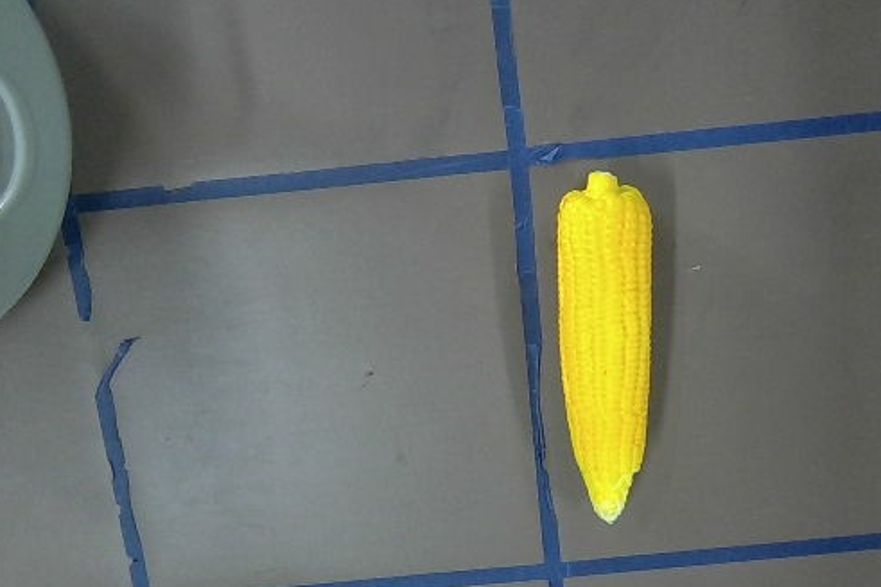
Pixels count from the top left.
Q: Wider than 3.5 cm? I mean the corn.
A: yes
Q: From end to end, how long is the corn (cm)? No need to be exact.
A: 19 cm
